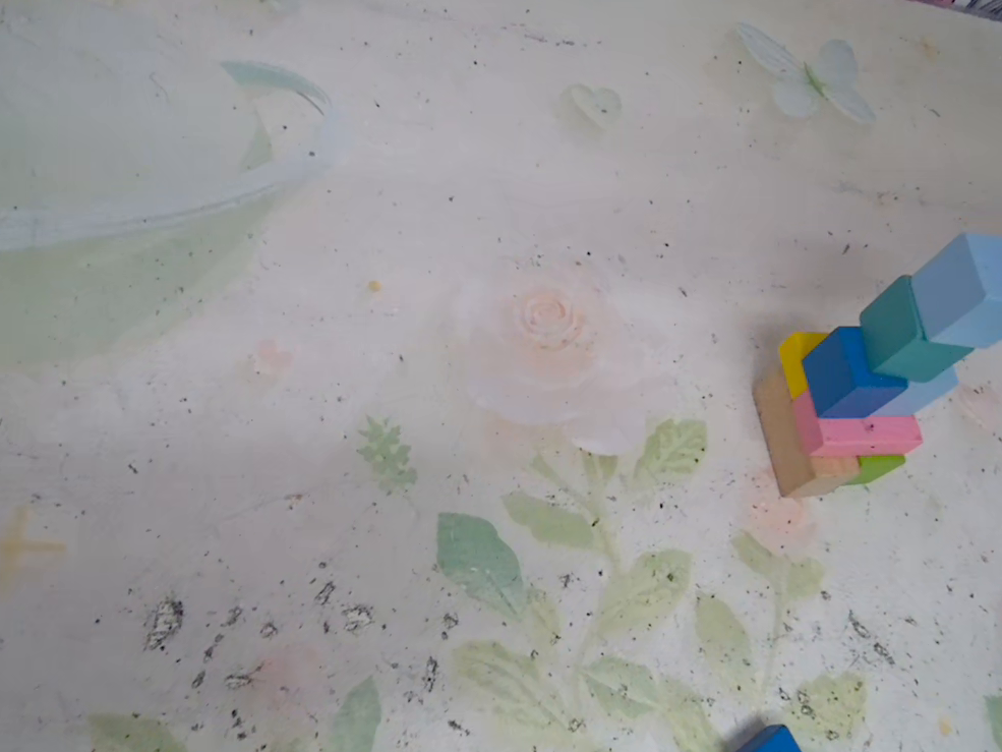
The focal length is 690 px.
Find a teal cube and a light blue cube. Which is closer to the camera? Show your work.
Teal cube: pixel (900, 352), depth ≈ 29.2 cm
Light blue cube: pixel (976, 288), depth ≈ 26.1 cm
Comparison: 26.1 < 29.2
Closer to the camera: light blue cube
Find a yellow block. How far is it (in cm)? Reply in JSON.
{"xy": [799, 343], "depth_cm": 34.4}
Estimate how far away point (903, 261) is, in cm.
46.0
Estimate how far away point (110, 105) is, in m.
0.329
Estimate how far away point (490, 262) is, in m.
0.361
